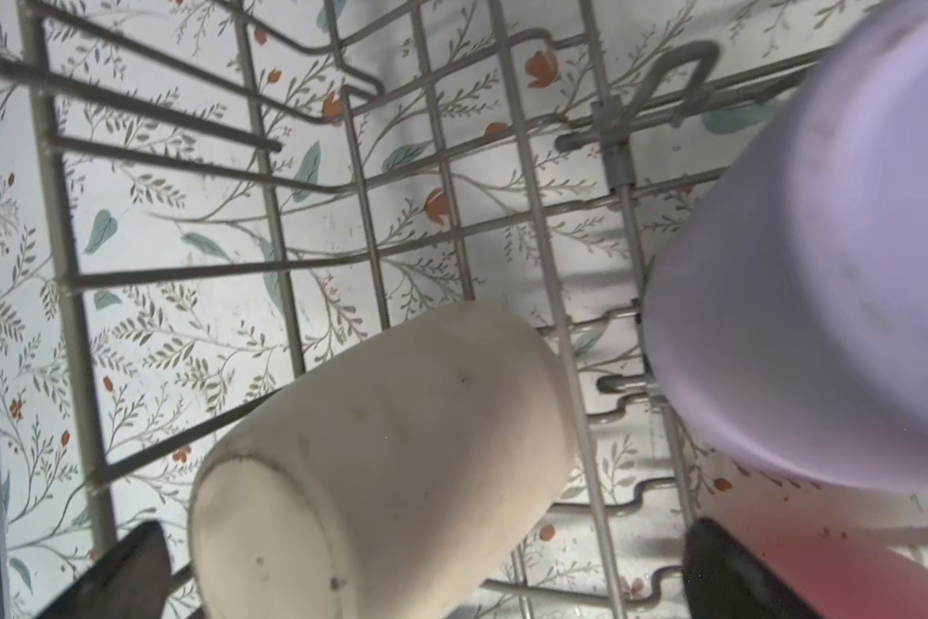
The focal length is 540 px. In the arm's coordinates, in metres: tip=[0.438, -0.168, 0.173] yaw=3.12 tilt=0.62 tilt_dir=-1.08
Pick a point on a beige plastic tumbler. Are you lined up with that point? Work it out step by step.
Beige plastic tumbler: at (368, 498)
Where the gripper would land if lowered straight down: (471, 479)
Gap right in the image ≈ -0.016 m
Gap up in the image ≈ 0.002 m
Image right, in the arm's axes = (cos(yaw), sin(yaw)) = (cos(3.12), sin(3.12)) = (-1.000, 0.022)
Image up, in the arm's axes = (-sin(yaw), cos(yaw)) = (-0.022, -1.000)
Move = gap right × image right + gap up × image up = -0.016 × (-1.000, 0.022) + 0.002 × (-0.022, -1.000) = (0.016, -0.002) m
Target = tip + move = (0.438, -0.168) + (0.016, -0.002) = (0.454, -0.170) m
Distance to move = √(0.016² + (-0.002)²) = 0.016 m
Lined up (within 0.02 m)? 0.016 < 0.02, so yes
